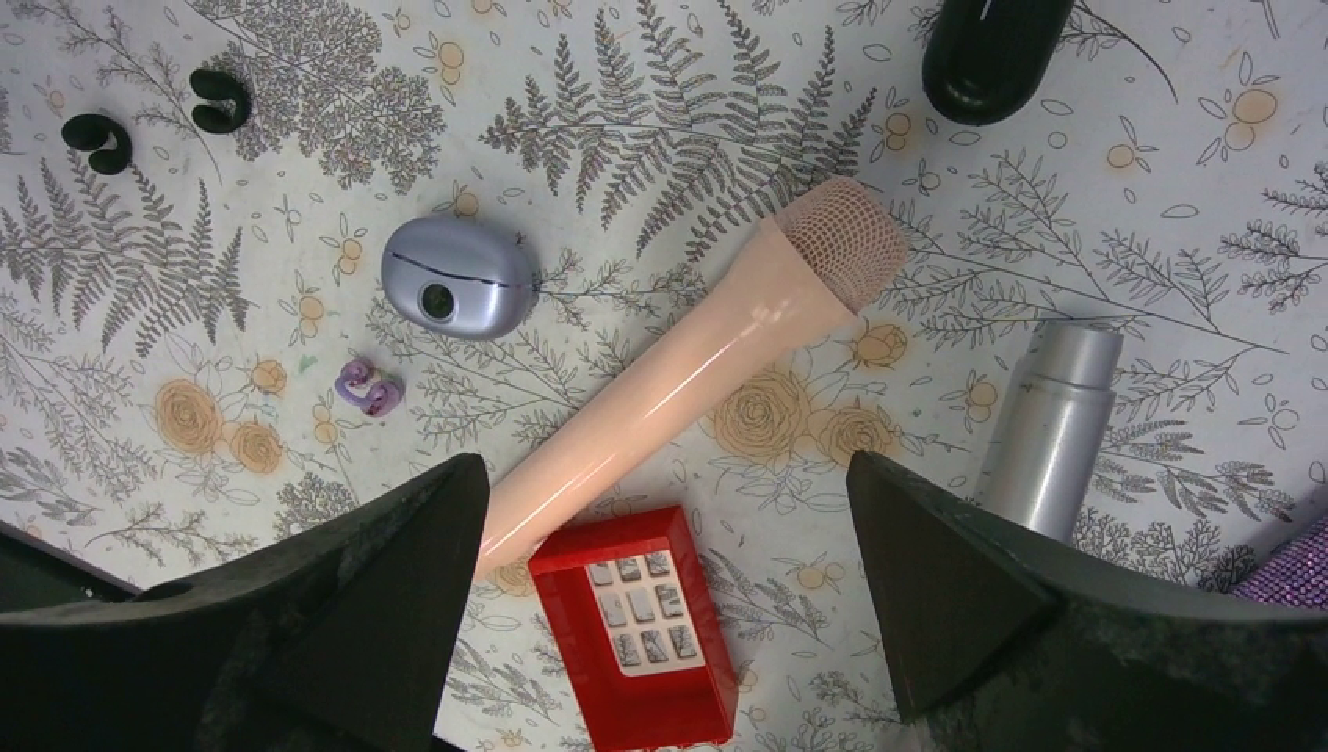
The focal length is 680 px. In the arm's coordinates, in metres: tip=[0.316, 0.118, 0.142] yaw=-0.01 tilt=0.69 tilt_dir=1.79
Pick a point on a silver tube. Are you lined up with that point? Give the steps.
Silver tube: at (1035, 478)
Where the gripper would land if lowered straight down: (723, 377)
Error right in the picture ≈ 0.112 m
Error up in the picture ≈ -0.035 m
Picture right, in the arm's axes = (cos(yaw), sin(yaw)) = (cos(-0.01), sin(-0.01)) = (1.000, -0.010)
Picture up, in the arm's axes = (-sin(yaw), cos(yaw)) = (0.010, 1.000)
Move = error right × picture right + error up × picture up = 0.112 × (1.000, -0.010) + (-0.035) × (0.010, 1.000) = (0.112, -0.036) m
Goal = tip + move = (0.316, 0.118) + (0.112, -0.036) = (0.428, 0.082) m
Distance to move = √(0.112² + (-0.036)²) = 0.118 m
Lined up (within 0.02 m)? 0.118 ≥ 0.02, so no
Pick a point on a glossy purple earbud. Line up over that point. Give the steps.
Glossy purple earbud: at (379, 398)
Where the gripper would land if lowered straight down: (723, 377)
Error right in the picture ≈ -0.158 m
Error up in the picture ≈ -0.020 m
Picture right, in the arm's axes = (cos(yaw), sin(yaw)) = (cos(-0.01), sin(-0.01)) = (1.000, -0.010)
Picture up, in the arm's axes = (-sin(yaw), cos(yaw)) = (0.010, 1.000)
Move = error right × picture right + error up × picture up = -0.158 × (1.000, -0.010) + (-0.020) × (0.010, 1.000) = (-0.158, -0.018) m
Goal = tip + move = (0.316, 0.118) + (-0.158, -0.018) = (0.158, 0.100) m
Distance to move = √((-0.158)² + (-0.018)²) = 0.159 m
Lined up to begin with (within 0.02 m)? 0.159 ≥ 0.02, so no
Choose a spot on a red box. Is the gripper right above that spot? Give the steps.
Red box: at (656, 701)
Where the gripper would land if lowered straight down: (723, 377)
Error right in the picture ≈ -0.033 m
Error up in the picture ≈ -0.162 m
Picture right, in the arm's axes = (cos(yaw), sin(yaw)) = (cos(-0.01), sin(-0.01)) = (1.000, -0.010)
Picture up, in the arm's axes = (-sin(yaw), cos(yaw)) = (0.010, 1.000)
Move = error right × picture right + error up × picture up = -0.033 × (1.000, -0.010) + (-0.162) × (0.010, 1.000) = (-0.035, -0.162) m
Goal = tip + move = (0.316, 0.118) + (-0.035, -0.162) = (0.281, -0.044) m
Distance to move = √((-0.035)² + (-0.162)²) = 0.166 m
Lined up (within 0.02 m)? 0.166 ≥ 0.02, so no
